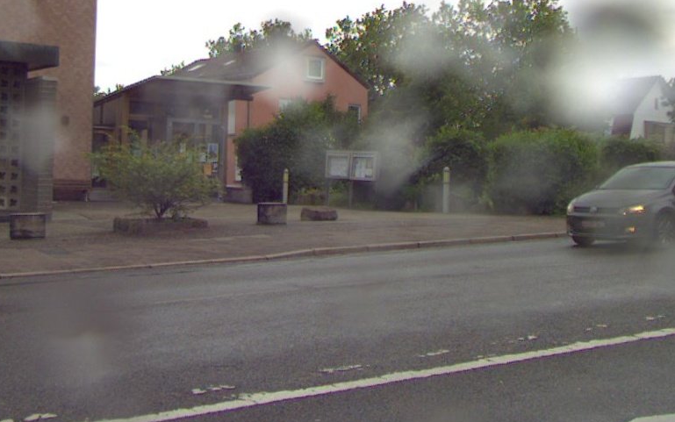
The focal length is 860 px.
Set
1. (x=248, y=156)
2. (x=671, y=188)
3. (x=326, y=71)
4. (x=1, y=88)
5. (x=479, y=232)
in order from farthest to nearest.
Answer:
(x=326, y=71) → (x=248, y=156) → (x=1, y=88) → (x=479, y=232) → (x=671, y=188)

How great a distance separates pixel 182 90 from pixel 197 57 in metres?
32.3

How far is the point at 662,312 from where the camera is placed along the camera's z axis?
8045 mm

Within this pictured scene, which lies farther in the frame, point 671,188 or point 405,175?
point 405,175

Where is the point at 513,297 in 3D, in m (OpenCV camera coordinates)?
(1.66, 0.78, 8.74)

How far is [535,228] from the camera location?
17.7m

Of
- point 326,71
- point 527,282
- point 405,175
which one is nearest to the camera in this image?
point 527,282

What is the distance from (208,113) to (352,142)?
17.4 ft

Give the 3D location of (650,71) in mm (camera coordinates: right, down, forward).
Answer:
(25449, -11178, 74429)

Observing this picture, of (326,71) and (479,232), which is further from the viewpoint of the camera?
(326,71)

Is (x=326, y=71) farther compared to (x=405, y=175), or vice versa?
(x=326, y=71)

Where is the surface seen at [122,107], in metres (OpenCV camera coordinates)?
(-7.26, -3.33, 28.39)

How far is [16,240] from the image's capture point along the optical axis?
42.2ft

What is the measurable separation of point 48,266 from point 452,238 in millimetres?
7217

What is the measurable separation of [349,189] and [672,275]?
56.2ft

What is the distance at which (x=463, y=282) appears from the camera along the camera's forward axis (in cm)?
973

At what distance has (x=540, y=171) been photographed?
888 inches

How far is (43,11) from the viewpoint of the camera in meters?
26.3

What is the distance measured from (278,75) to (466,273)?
42.6 metres

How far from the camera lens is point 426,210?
2067 cm

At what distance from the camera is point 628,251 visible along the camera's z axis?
13.0 m

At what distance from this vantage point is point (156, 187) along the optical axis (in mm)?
15275

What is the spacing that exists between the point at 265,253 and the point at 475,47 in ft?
206
